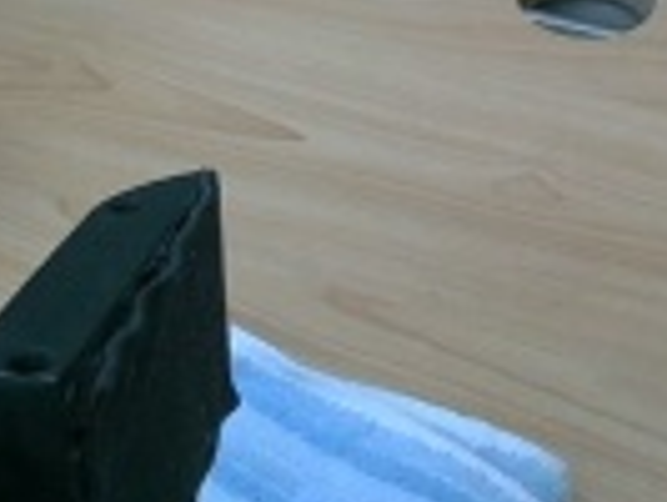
3D dist the surface at <559, 168> to the surface at <27, 228>: 0.16m
camera-nearest of the surface at <559, 168> and the surface at <107, 238>: the surface at <107, 238>
the surface at <288, 464> vs the surface at <614, 278> farther: the surface at <614, 278>
